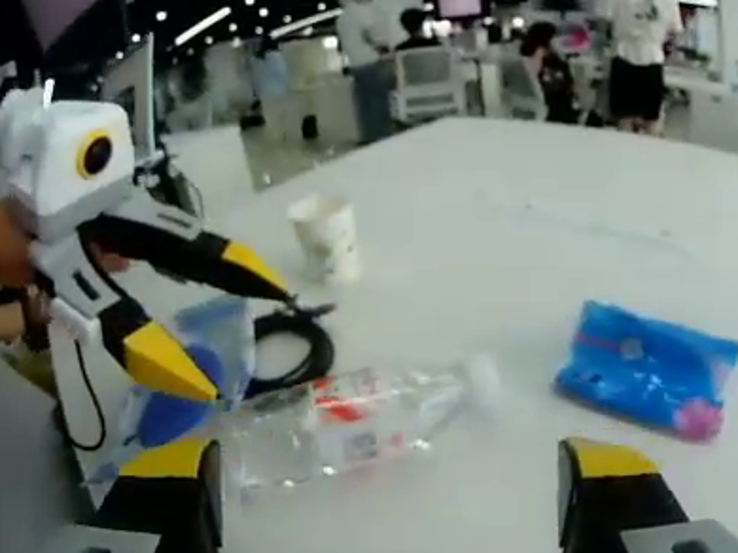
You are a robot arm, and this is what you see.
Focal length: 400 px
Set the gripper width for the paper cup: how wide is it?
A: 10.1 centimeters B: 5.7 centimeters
B
